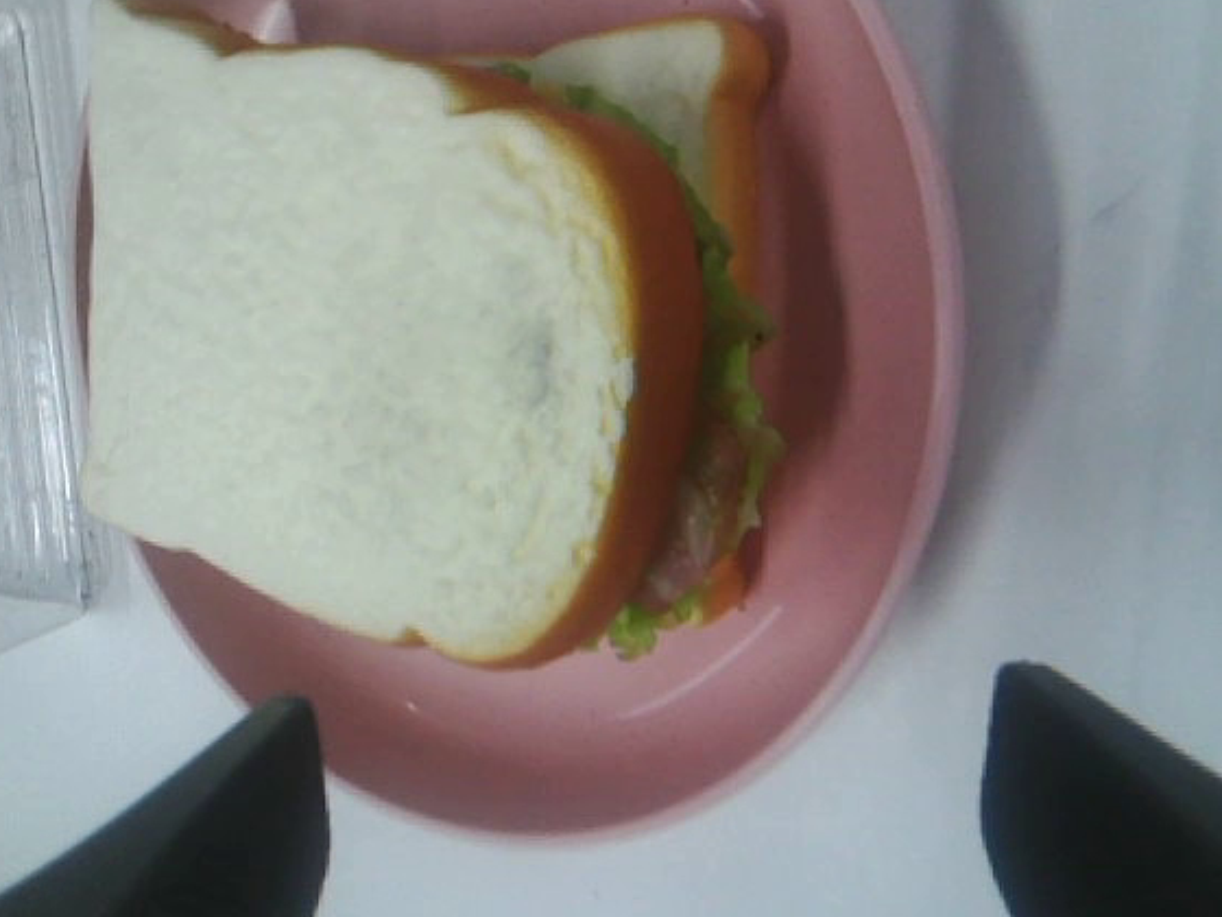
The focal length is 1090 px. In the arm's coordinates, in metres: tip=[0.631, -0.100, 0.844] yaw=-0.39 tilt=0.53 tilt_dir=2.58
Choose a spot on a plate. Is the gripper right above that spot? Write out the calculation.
Plate: at (852, 431)
Where the gripper would land: (857, 546)
Error right in the image ≈ -0.006 m
Error up in the image ≈ 0.017 m
Image right, in the arm's axes = (cos(yaw), sin(yaw)) = (cos(-0.39), sin(-0.39)) = (0.925, -0.380)
Image up, in the arm's axes = (-sin(yaw), cos(yaw)) = (0.380, 0.925)
Move = error right * image right + error up * image up = -0.006 * (0.925, -0.380) + 0.017 * (0.380, 0.925) = (0.001, 0.018) m
New position = tip + move = (0.631, -0.100) + (0.001, 0.018) = (0.632, -0.082) m
Length of the move = sqrt(0.001^2 + 0.018^2) = 0.018 m
Lined up (within 0.02 m)? 0.018 < 0.02, so yes
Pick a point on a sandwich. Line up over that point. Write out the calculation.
Sandwich: at (350, 341)
Where the gripper would land: (857, 546)
Error right in the image ≈ -0.081 m
Error up in the image ≈ 0.033 m
Image right, in the arm's axes = (cos(yaw), sin(yaw)) = (cos(-0.39), sin(-0.39)) = (0.925, -0.380)
Image up, in the arm's axes = (-sin(yaw), cos(yaw)) = (0.380, 0.925)
Move = error right * image right + error up * image up = -0.081 * (0.925, -0.380) + 0.033 * (0.380, 0.925) = (-0.062, 0.061) m
New position = tip + move = (0.631, -0.100) + (-0.062, 0.061) = (0.569, -0.039) m
Length of the move = sqrt((-0.062)^2 + 0.061^2) = 0.087 m
Lined up to begin with (within 0.02 m)? 0.087 >= 0.02, so no
